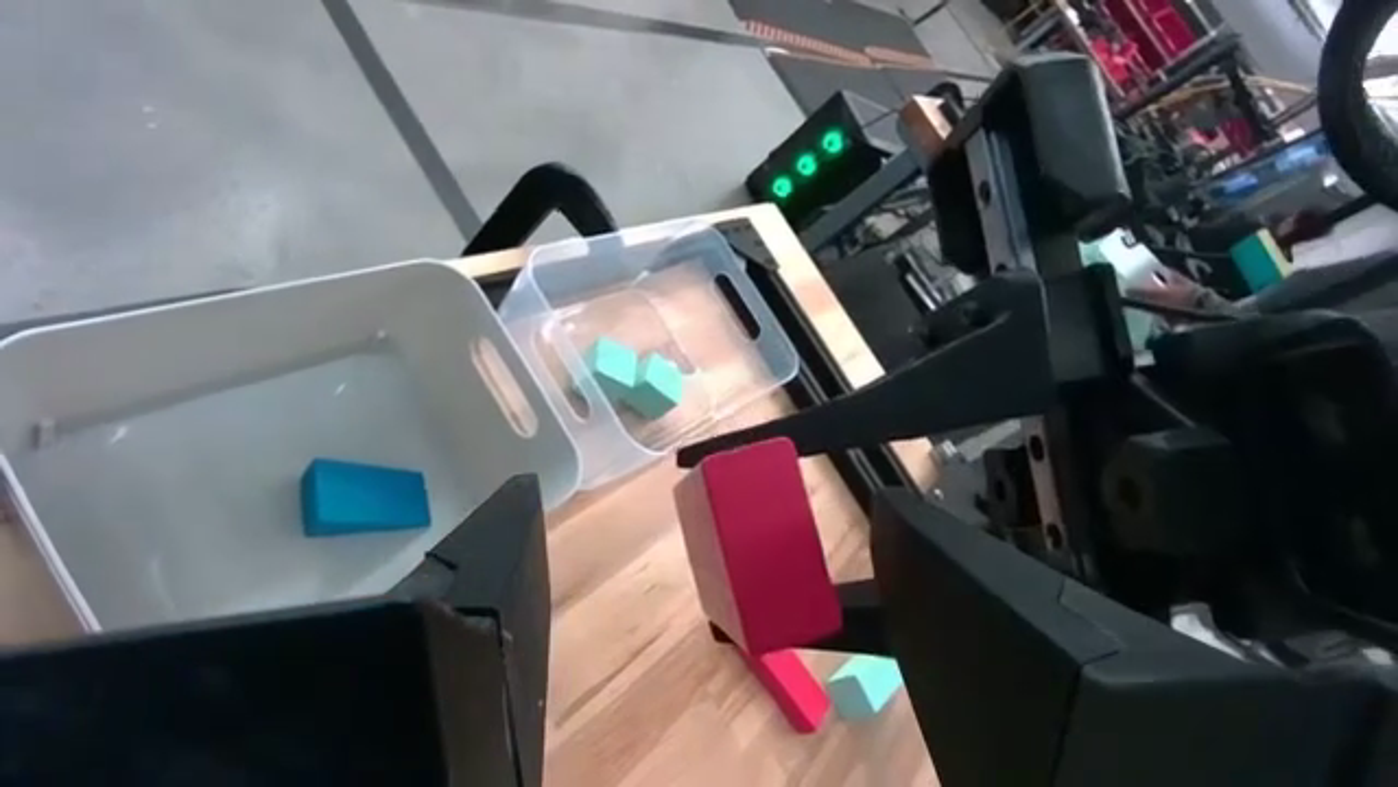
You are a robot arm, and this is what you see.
If we cropped this photo down to only its left half, would the part of the white bin at (472, 359) still be in it?
yes
If one person said the mint blocks at (632, 377) is left of the blue block at (363, 497) and another said the blue block at (363, 497) is left of the mint blocks at (632, 377), which claim would be right, the second claim or the first claim?
the second claim
From the camera's view, which side of the blue block at (363, 497) faces away from the mint blocks at (632, 377), left or right, so a sideways reach there won't hit the mint blocks at (632, 377)?
left
Suppose another picture is butted against this photo's right edge. Is the white bin at (472, 359) nearer that shared border than the opposite edge?
no
